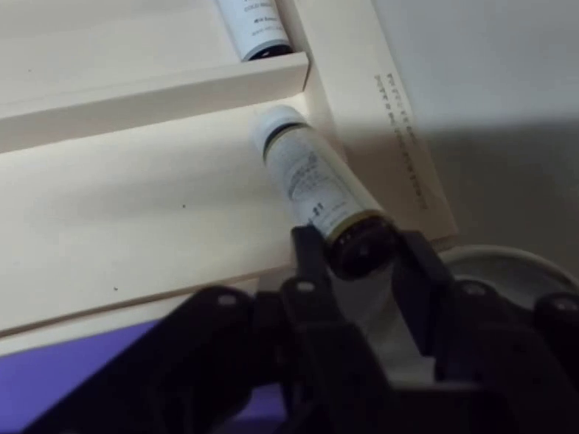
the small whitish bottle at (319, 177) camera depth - 183 mm
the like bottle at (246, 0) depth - 238 mm
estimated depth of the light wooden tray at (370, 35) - 240 mm
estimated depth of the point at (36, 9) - 244 mm
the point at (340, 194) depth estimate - 176 mm
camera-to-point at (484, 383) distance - 99 mm
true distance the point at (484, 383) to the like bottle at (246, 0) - 195 mm
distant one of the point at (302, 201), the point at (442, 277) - The point at (302, 201)
